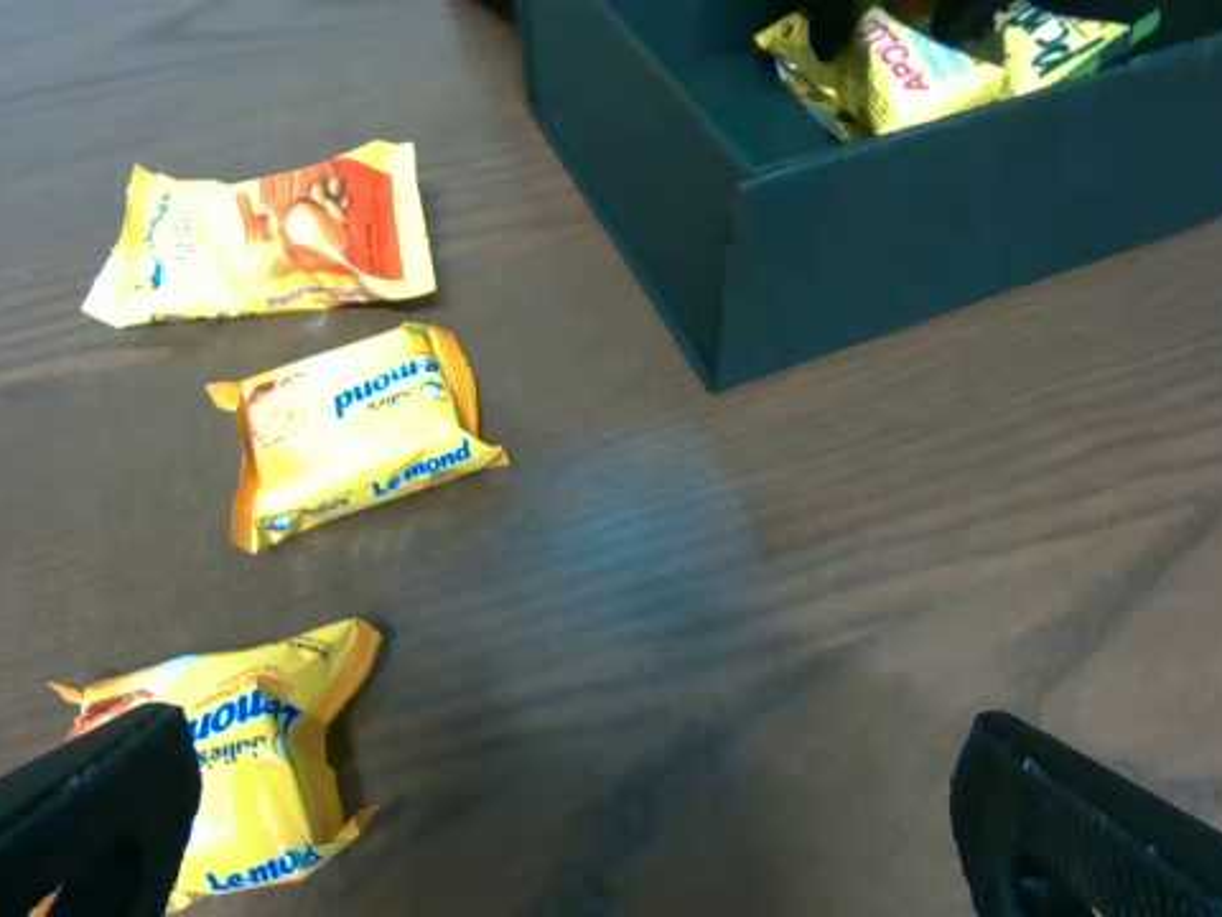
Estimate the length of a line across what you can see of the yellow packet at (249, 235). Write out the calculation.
Actual span ≈ 11.3 cm
Edge pixels: (112, 250), (423, 217)
Span in the image = √((423 - 112)² + (250 - 217)²) = 313 px
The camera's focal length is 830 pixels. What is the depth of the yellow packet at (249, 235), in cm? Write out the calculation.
Depth = focal length · actual span / span in the image = 830 · 11.3 / 313 = 30.0 cm
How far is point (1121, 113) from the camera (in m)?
0.23
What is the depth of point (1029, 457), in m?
0.24
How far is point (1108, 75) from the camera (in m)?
0.21
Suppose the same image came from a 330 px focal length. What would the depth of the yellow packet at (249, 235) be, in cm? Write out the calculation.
Depth = focal length · actual span / span in the image = 330 · 11.3 / 313 = 11.9 cm
